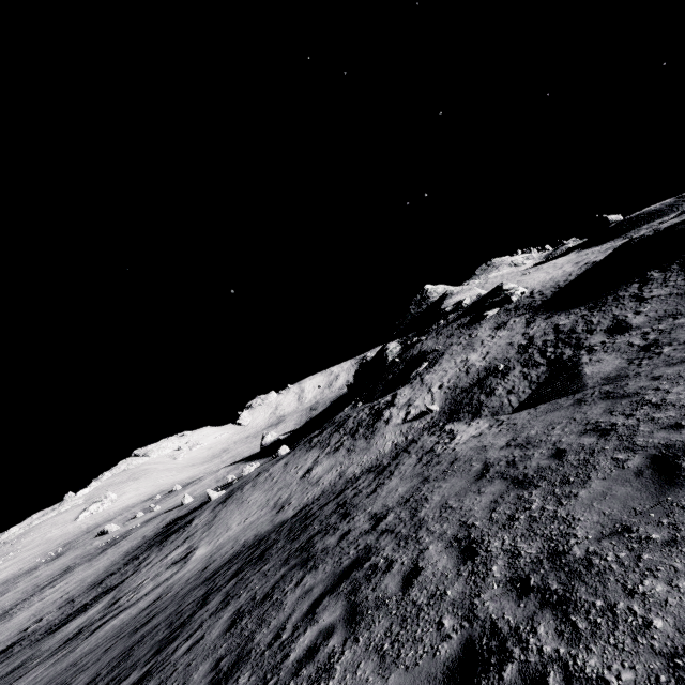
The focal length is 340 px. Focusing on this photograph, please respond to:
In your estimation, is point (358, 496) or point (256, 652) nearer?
point (256, 652)

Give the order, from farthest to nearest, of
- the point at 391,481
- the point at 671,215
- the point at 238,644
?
the point at 671,215 → the point at 391,481 → the point at 238,644

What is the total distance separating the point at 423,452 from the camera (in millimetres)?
14664

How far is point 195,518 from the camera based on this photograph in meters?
28.3

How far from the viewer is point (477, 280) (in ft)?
237

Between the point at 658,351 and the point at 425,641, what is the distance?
11.9 meters

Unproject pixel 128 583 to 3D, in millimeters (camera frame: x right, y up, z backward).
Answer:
(-12469, -14094, -20000)

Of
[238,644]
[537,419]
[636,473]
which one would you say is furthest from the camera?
[537,419]

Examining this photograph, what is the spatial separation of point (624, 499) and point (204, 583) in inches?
542

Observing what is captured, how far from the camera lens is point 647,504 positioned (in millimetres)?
4430

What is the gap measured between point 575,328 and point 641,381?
38.2 feet

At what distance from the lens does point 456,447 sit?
41.3 ft

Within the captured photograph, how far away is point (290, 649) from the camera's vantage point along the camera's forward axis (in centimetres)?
552

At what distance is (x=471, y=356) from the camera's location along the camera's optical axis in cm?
2778

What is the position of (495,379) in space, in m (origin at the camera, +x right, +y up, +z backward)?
(8.82, -2.13, -19.80)

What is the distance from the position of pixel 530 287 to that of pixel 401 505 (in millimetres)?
41505

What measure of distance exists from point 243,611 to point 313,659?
13.4 feet

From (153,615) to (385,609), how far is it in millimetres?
11642

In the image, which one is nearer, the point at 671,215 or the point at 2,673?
the point at 2,673

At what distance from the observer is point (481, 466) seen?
915 centimetres

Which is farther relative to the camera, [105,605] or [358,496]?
[105,605]

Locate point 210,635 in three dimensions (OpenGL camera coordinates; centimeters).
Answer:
(-302, -670, -784)

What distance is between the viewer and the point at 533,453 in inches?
319
